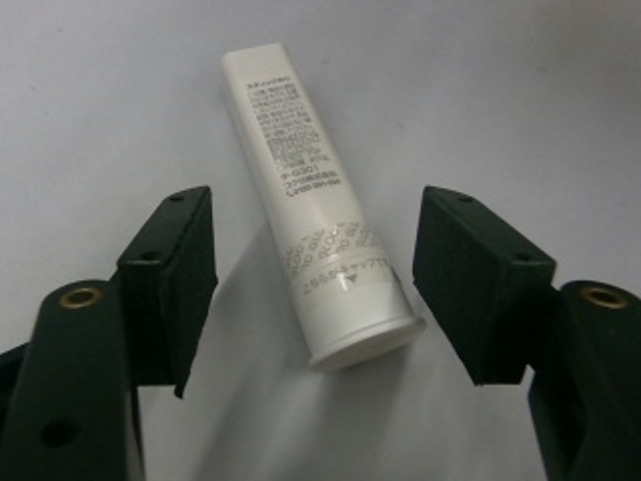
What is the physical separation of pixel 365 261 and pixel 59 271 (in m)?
0.080

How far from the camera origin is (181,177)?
0.124 m

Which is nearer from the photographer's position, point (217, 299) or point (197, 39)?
point (217, 299)

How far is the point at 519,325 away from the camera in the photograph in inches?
2.89

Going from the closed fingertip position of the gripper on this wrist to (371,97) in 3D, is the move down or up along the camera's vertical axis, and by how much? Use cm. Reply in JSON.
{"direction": "up", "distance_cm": 4.8}

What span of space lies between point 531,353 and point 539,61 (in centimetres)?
12.0

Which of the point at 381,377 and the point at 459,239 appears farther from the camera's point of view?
the point at 381,377

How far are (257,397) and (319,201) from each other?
0.156 feet

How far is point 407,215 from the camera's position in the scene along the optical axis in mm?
124

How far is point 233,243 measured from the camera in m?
0.116

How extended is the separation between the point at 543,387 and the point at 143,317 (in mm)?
64

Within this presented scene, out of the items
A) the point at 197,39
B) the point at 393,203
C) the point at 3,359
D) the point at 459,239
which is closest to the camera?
the point at 3,359

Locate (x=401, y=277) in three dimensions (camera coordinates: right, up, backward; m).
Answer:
(0.020, -0.009, -0.113)

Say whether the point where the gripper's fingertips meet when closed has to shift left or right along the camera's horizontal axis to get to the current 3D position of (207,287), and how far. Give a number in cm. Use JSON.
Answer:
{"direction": "left", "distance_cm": 2.5}

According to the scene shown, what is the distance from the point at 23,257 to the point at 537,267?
0.390 feet

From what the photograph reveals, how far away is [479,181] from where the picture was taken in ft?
0.431

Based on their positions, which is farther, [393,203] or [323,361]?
[393,203]

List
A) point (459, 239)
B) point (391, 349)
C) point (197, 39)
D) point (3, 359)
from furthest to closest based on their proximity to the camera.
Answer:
point (197, 39)
point (391, 349)
point (459, 239)
point (3, 359)

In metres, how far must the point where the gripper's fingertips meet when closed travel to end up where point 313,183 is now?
0.020

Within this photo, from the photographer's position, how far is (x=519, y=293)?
7.1 centimetres

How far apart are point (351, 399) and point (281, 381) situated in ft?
0.055

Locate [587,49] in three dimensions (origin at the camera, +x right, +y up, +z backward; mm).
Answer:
(93, 67, -159)

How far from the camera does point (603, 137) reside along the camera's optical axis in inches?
5.61

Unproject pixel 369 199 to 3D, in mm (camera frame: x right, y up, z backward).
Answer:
(14, 12, -126)

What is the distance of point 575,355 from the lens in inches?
2.46

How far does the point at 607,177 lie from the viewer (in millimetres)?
136

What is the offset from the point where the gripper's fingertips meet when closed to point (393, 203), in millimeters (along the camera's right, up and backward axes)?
(19, 13, -14)
